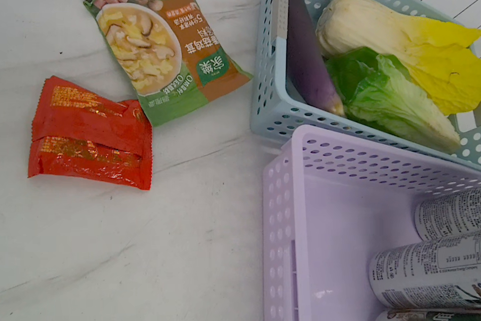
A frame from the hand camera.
If someone viewed this photo upside down, would the red foil packet located at 91,138 look lower than the pale yellow-leafed cabbage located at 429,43 to them?
a. yes b. no
-> b
If a pointer moved straight across the picture from left to right, would it pass the purple aubergine before the red foil packet located at 91,138?
a. no b. yes
-> a
Which side of the purple aubergine, right or left as the camera sees it, would you poke so that it slides farther from the pale yellow-leafed cabbage?
a. right b. left
-> a
Which side of the image, right or left, is nearer to the pale yellow-leafed cabbage?
a. right b. left
-> a
Which side of the photo, bottom or top, should a crop start from so that the purple aubergine disappears before the red foil packet located at 91,138?
a. bottom b. top
-> b
